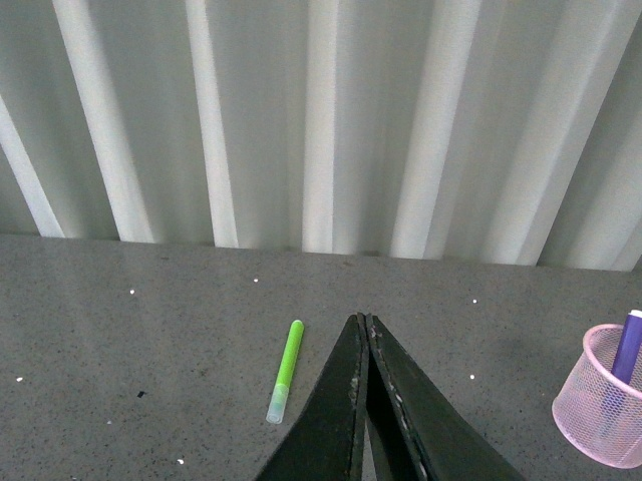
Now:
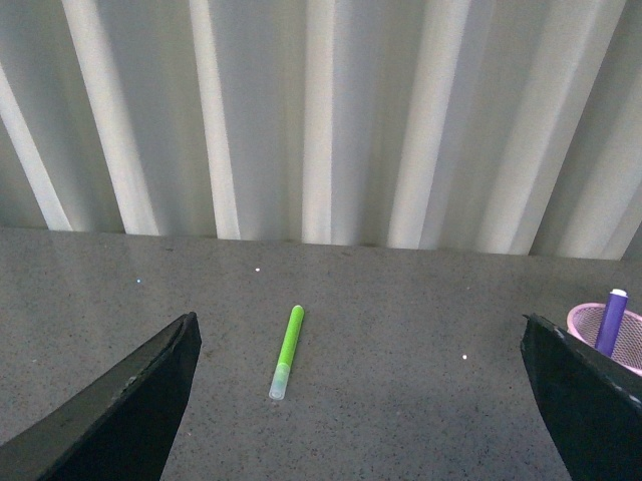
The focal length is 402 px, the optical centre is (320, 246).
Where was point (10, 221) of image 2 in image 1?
[1, 227]
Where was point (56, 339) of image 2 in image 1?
[44, 355]
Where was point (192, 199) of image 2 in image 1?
[188, 206]
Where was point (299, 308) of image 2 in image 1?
[299, 322]
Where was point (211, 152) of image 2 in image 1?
[208, 158]
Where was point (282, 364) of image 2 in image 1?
[280, 384]
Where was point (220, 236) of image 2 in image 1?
[217, 244]
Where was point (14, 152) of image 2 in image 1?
[4, 157]
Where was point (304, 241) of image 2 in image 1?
[304, 249]
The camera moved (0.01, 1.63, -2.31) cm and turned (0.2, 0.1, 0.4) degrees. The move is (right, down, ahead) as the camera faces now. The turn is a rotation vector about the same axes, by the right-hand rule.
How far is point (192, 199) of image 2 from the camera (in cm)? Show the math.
In image 1: (188, 206)
Lens distortion: small
Corrected for the turn = (188, 206) rotated by (-0.2, -0.1, -0.4) degrees = (187, 208)
Shift in y = 208 - 199 = 9 px, too small to triangulate
Estimated depth ≈ 69.8 cm
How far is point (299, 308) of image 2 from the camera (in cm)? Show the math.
In image 1: (299, 322)
Lens distortion: small
Corrected for the turn = (299, 322) rotated by (-0.2, -0.1, -0.4) degrees = (299, 324)
Shift in y = 324 - 308 = 16 px
Pixels from centre = 324 - 246 = 78 px
Depth = (focal length · move down - pixels from centre · move ahead) / shift = (402 · 1.63 - 78 · (-2.31)) / 16 = (655.26 - (-180.18)) / 16 = 835.44 / 16 = 52.2 cm
